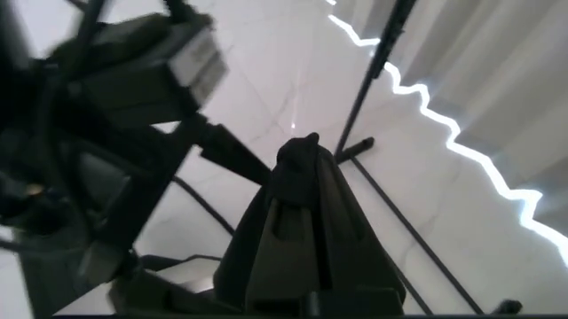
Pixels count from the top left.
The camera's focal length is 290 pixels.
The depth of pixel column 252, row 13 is 1586 millimeters.
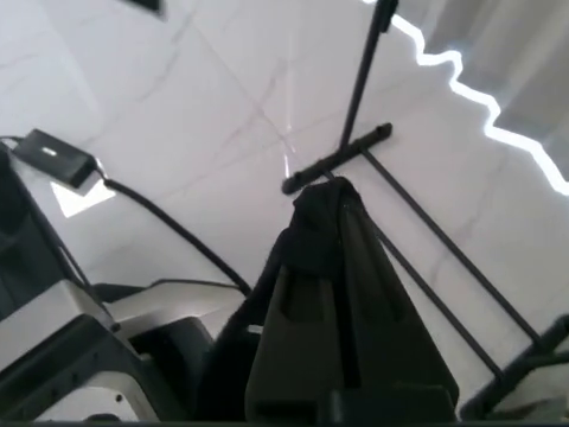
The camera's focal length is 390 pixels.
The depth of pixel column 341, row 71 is 1306 millimeters.
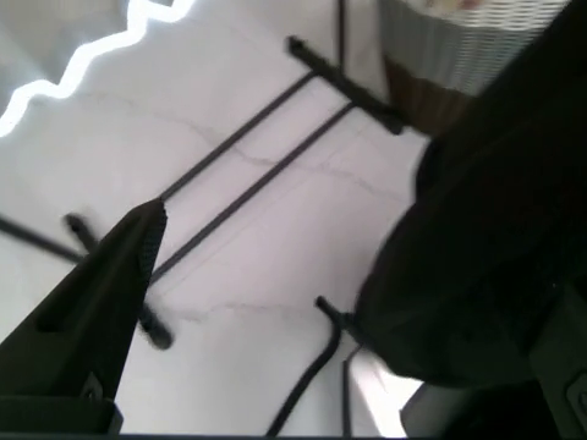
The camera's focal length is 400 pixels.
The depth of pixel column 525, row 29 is 629 millimeters.
